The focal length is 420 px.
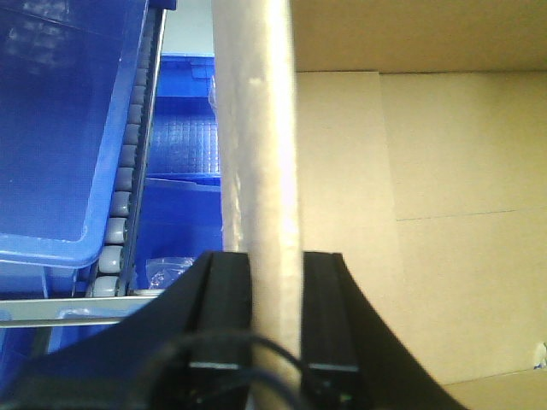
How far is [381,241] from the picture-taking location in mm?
332

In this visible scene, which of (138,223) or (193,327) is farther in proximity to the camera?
(138,223)

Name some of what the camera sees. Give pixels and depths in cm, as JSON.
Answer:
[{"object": "silvery shelf rail", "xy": [51, 311], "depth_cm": 43.8}, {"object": "grey roller track", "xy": [129, 171], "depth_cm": 52.7}]

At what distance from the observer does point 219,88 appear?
0.563 feet

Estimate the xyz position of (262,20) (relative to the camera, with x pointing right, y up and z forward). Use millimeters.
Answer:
(0, 41, 104)

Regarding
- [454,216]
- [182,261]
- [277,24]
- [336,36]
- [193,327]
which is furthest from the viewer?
[182,261]

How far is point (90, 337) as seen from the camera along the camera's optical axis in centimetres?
7.4

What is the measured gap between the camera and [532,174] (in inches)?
14.53

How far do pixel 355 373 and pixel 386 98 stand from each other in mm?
310

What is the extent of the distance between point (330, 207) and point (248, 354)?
0.251 metres

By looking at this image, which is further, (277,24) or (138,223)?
(138,223)

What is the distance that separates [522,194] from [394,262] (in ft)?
0.442

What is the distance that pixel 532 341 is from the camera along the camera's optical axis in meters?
0.344

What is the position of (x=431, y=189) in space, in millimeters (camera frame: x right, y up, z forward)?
(138, -2, 349)

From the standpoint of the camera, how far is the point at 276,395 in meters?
0.087

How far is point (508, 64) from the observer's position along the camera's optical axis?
35.7 centimetres

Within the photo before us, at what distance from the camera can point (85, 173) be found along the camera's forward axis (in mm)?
522

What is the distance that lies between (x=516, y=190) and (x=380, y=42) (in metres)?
0.187
